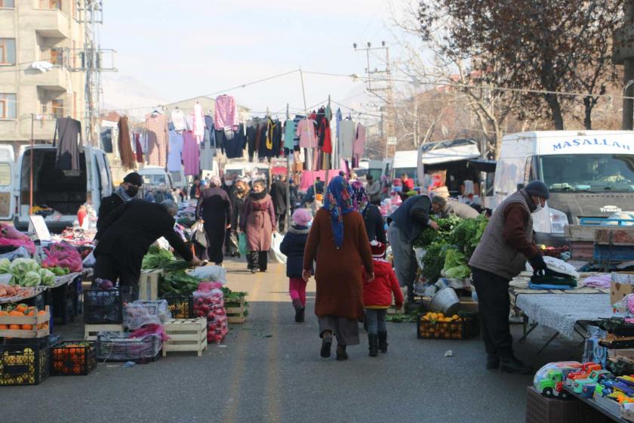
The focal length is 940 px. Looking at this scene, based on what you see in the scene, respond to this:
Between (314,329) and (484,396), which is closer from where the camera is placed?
(484,396)

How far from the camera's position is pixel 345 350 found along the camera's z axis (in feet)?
33.8

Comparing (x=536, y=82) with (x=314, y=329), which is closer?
(x=314, y=329)

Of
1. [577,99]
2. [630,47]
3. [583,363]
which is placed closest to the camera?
[583,363]

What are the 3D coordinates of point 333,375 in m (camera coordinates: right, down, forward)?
(0.16, 1.64, 9.41)

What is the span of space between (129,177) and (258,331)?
2.76 meters

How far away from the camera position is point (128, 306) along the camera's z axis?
34.6 ft

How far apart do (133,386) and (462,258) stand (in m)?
6.06

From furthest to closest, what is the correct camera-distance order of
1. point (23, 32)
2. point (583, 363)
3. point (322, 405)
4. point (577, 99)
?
point (23, 32) > point (577, 99) > point (322, 405) > point (583, 363)

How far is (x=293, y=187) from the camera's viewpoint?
128 feet

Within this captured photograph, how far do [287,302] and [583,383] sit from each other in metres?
9.23

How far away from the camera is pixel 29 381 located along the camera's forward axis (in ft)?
29.5

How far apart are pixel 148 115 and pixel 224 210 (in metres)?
12.4

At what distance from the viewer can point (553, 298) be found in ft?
29.4

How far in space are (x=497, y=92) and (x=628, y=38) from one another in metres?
8.53

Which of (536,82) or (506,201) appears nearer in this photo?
(506,201)

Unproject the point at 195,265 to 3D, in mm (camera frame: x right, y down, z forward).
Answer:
(-1487, 662, 11539)

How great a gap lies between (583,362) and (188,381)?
3.90 meters

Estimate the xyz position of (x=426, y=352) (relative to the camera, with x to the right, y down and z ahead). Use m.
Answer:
(1.24, 1.60, 10.72)

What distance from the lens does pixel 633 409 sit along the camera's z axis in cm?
530

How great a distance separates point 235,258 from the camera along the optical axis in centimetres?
2316

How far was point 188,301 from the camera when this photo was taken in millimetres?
11406

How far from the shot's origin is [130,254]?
11094mm
